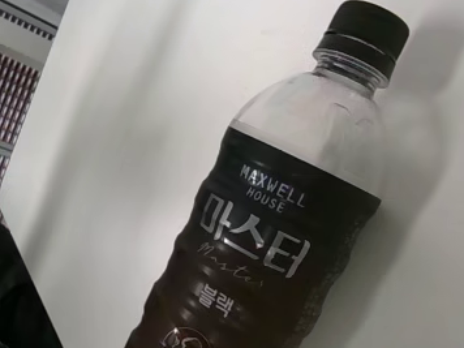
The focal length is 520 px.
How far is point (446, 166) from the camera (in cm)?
19.9
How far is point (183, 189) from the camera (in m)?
0.362
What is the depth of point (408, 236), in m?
0.204
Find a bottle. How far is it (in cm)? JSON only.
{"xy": [290, 190], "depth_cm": 18.4}
